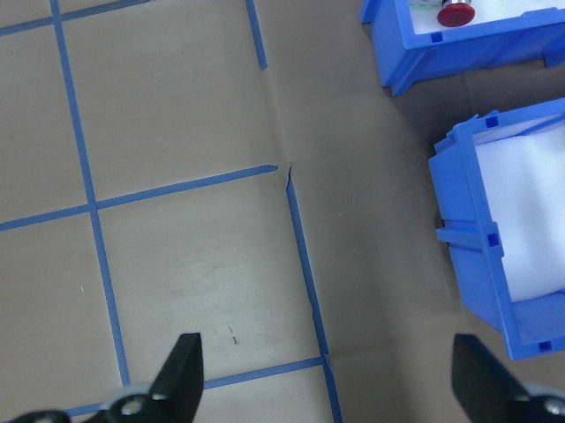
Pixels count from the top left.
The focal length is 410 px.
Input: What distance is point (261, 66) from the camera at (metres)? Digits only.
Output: 0.496
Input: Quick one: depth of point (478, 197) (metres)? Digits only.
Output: 0.349
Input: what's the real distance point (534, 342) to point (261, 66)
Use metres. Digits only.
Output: 0.403
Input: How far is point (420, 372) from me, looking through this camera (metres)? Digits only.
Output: 0.472
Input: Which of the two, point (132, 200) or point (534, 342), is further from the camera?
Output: point (132, 200)
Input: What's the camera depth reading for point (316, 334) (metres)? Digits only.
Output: 0.478
